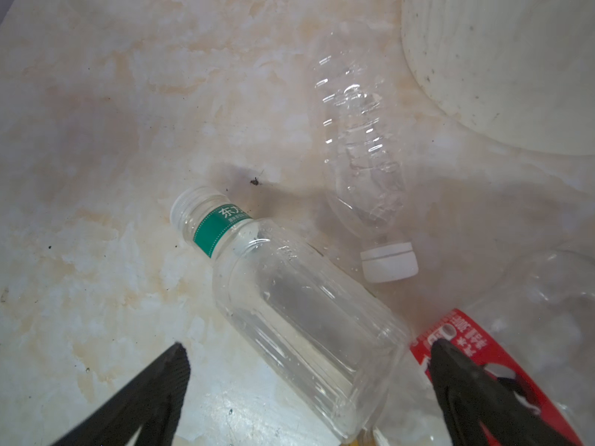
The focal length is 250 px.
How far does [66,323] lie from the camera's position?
245mm

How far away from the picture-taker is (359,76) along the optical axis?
20.3 cm

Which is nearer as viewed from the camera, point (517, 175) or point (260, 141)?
point (517, 175)

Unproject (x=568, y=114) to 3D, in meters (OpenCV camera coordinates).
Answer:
(0.137, -0.051, 0.118)

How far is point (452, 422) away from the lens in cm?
8.3

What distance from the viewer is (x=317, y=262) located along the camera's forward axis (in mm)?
133

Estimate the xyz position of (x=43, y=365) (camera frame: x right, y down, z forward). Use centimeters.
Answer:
(-22.9, 12.1, 24.3)

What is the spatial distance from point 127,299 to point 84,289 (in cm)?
5.4

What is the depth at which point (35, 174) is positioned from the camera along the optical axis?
0.305 meters

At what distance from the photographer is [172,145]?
250mm

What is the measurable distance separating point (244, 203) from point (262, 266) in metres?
0.088

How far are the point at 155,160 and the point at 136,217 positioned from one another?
5.6cm

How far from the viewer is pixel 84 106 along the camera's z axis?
11.99 inches

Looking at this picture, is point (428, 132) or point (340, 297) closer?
point (340, 297)

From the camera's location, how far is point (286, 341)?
128mm

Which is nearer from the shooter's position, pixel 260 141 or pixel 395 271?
pixel 395 271

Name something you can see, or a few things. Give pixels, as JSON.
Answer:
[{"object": "crumpled clear bottle", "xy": [363, 181]}, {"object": "clear green-banded bottle", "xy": [290, 309]}]

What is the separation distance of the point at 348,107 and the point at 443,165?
0.278 ft
